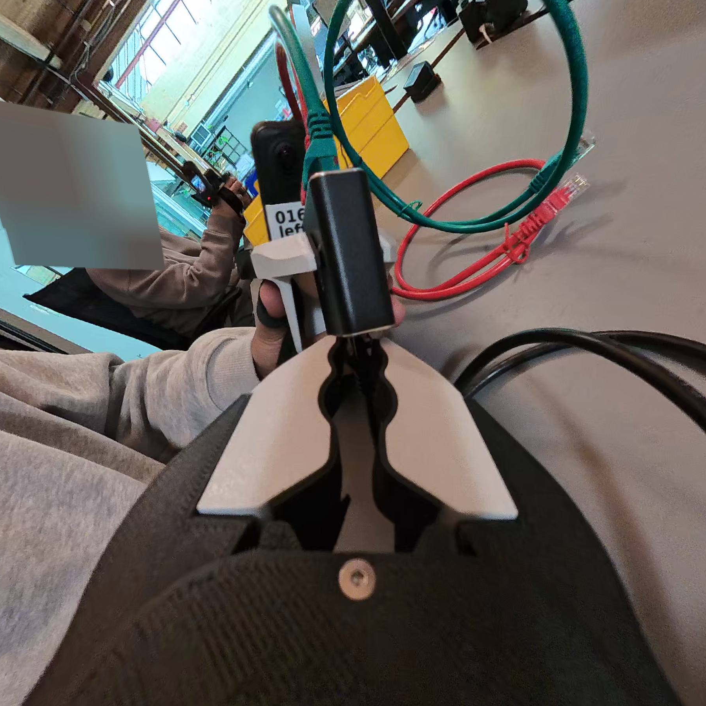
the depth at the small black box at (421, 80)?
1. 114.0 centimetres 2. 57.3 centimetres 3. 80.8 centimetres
2. 57.3 centimetres
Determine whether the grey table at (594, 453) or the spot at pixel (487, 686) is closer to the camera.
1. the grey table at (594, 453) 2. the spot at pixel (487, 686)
2. the spot at pixel (487, 686)
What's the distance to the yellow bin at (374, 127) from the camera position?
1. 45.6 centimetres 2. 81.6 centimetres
1. 45.6 centimetres
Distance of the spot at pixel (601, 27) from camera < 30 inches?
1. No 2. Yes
2. Yes
